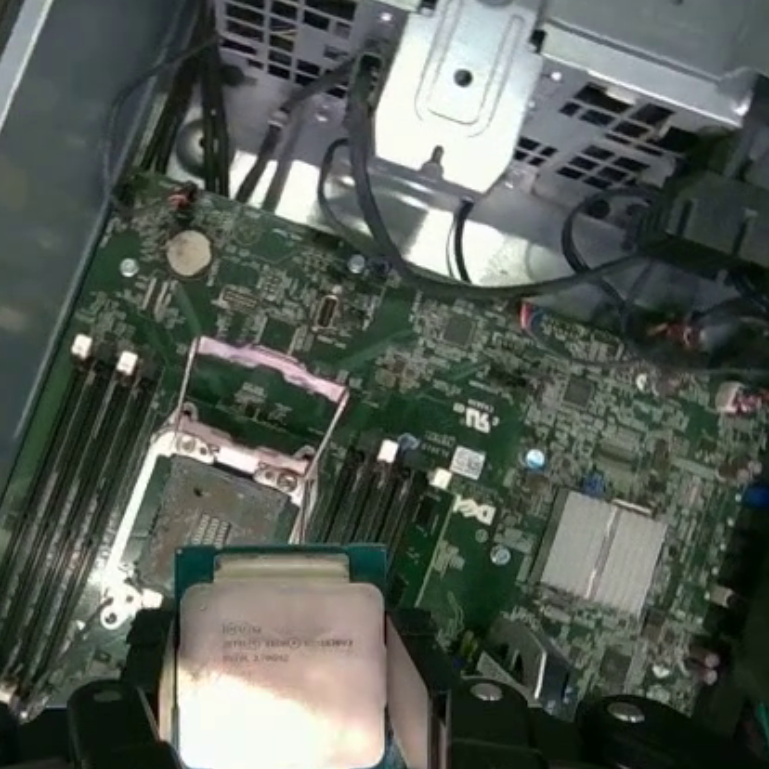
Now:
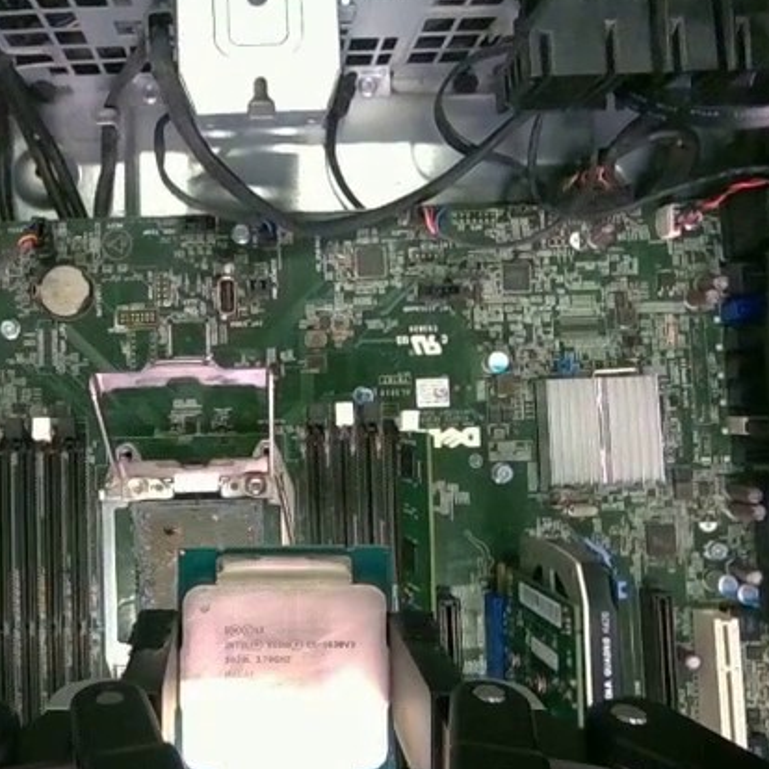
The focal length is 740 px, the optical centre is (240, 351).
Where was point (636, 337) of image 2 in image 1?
[661, 484]
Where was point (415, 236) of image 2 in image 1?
[504, 324]
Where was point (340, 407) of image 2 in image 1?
[387, 444]
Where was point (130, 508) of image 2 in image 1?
[173, 459]
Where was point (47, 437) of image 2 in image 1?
[128, 371]
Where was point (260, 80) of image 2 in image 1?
[439, 148]
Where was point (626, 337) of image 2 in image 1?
[653, 481]
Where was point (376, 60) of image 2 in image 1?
[529, 159]
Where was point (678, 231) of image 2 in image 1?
[734, 408]
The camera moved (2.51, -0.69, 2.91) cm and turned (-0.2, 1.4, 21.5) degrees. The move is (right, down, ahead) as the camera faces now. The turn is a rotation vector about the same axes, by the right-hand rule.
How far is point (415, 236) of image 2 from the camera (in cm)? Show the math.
In image 1: (504, 324)
Lens distortion: small
Corrected for the turn = (504, 324) rotated by (0.2, -1.4, -21.5) degrees = (456, 231)
Parallax in x = 456 − 415 = 41 px
Pixels from centre = 456 − 240 = 216 px
Depth = (focal length × move right − pixels from centre × move ahead) ÷ parallax = (740 × 2.51 − 216 × 2.91) ÷ 41 = (1857.4 − 628.56) ÷ 41 = 1228.84 ÷ 41 = 30.0 cm
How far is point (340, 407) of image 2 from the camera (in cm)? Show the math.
In image 1: (387, 444)
Lens distortion: small
Corrected for the turn = (387, 444) rotated by (0.2, -1.4, -21.5) degrees = (392, 384)
Parallax in x = 392 − 340 = 52 px
Pixels from centre = 392 − 240 = 152 px
Depth = (focal length × move right − pixels from centre × move ahead) ÷ parallax = (740 × 2.51 − 152 × 2.91) ÷ 52 = (1857.4 − 442.32) ÷ 52 = 1415.08 ÷ 52 = 27.2 cm
